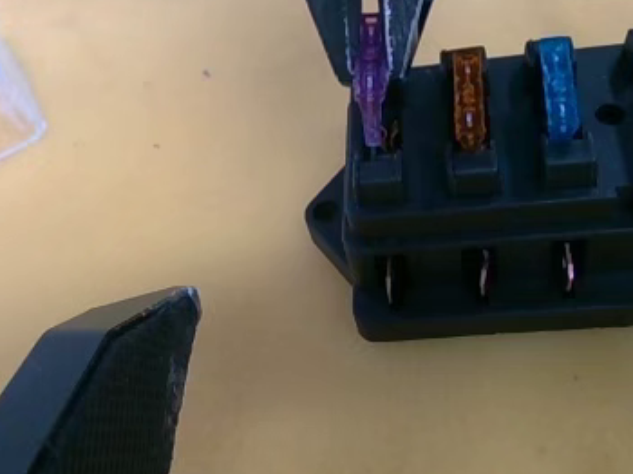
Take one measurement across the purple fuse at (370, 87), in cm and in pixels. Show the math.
Real size ~ 2.0 cm
Opposite edges: (370, 13), (370, 145)
Size in pixels = 145 - 13 = 132 px
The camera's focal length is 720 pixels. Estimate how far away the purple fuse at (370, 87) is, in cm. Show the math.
Depth = focal length * real size / size in pixels = 720 * 2.0 / 132 = 10.9 cm
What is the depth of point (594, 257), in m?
0.118
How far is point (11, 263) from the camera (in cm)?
15.5
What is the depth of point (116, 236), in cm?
15.4
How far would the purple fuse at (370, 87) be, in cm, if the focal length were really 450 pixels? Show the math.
Depth = focal length * real size / size in pixels = 450 * 2.0 / 132 = 6.8 cm
